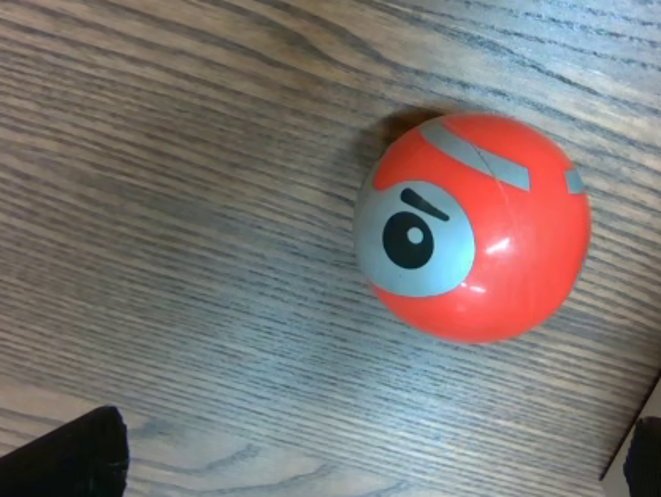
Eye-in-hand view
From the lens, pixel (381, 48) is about 14.6 cm away.
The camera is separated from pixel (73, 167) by 17.1 cm.
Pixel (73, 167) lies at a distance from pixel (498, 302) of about 13.8 cm.
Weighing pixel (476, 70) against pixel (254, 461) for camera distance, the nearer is pixel (476, 70).
